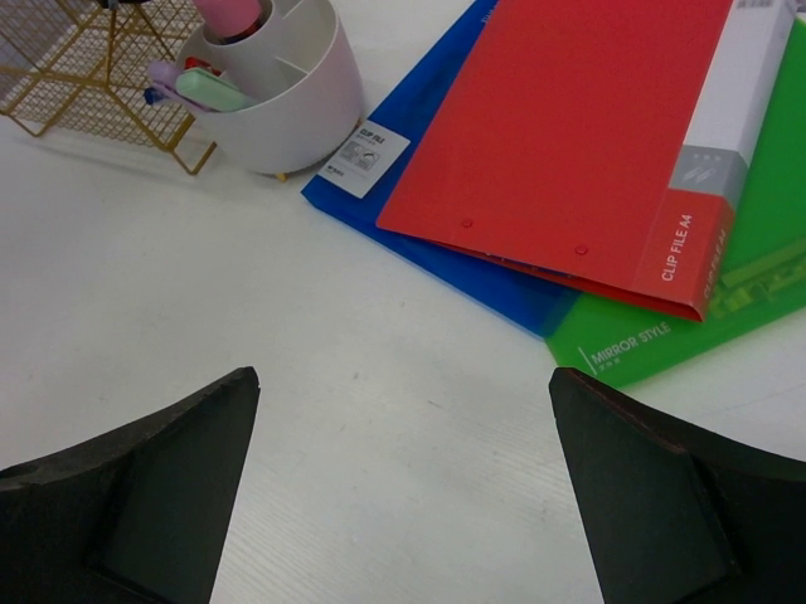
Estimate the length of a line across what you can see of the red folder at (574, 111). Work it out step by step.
Real size ≈ 24.4 cm
Edges: (459, 77), (749, 163)
Size in pixels = sqrt((749 - 459)^2 + (163 - 77)^2) = 302 px
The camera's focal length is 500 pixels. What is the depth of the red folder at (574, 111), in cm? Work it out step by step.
Distance = focal length * real size / size in pixels = 500 * 24.4 / 302 = 40.4 cm
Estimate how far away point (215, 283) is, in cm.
42.9
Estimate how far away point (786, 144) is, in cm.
35.5
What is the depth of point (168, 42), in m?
0.599
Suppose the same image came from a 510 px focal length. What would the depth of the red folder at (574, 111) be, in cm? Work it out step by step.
Distance = focal length * real size / size in pixels = 510 * 24.4 / 302 = 41.2 cm
